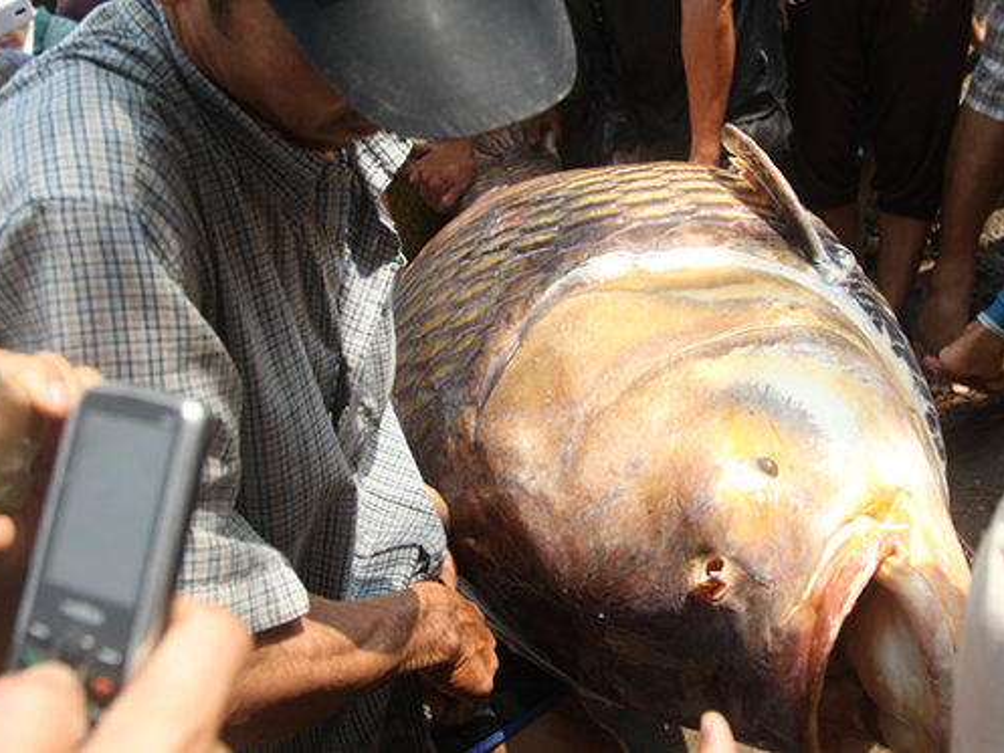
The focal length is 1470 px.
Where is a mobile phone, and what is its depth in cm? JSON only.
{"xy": [112, 535], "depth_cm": 43.2}
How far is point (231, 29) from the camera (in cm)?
55.7
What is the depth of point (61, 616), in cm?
43.3
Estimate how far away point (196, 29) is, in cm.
57.0
